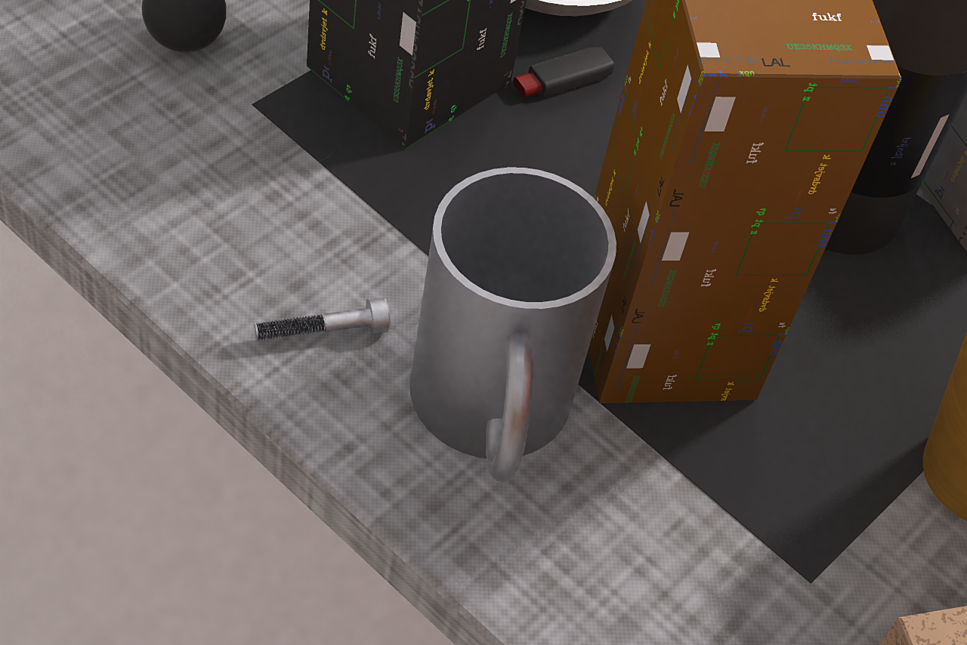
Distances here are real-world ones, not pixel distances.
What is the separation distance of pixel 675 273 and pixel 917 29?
0.473 ft

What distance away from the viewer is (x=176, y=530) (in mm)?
1640

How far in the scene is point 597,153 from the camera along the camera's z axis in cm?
76.7

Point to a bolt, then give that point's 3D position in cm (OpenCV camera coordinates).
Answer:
(330,322), at (-6.4, 0.0, 67.4)

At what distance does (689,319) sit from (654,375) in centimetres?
3.9

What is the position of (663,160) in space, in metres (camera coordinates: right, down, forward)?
(0.065, -0.058, 0.574)

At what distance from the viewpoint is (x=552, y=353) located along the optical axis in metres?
0.602

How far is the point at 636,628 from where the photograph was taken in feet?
2.022

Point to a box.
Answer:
(729,186)

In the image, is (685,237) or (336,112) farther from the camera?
(336,112)

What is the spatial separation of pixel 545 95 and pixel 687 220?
0.214 metres

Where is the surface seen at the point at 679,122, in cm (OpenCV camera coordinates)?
(6.8, -6.9, 55.4)

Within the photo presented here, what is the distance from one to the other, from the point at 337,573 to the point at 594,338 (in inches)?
39.35

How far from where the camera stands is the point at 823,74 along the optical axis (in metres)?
0.534

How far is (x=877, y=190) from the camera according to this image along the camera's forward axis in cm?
71.2

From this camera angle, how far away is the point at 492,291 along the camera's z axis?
0.672 meters

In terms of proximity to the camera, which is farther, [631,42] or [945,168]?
[631,42]

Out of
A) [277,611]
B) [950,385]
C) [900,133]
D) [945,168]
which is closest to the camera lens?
[950,385]

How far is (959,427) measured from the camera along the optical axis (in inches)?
24.86
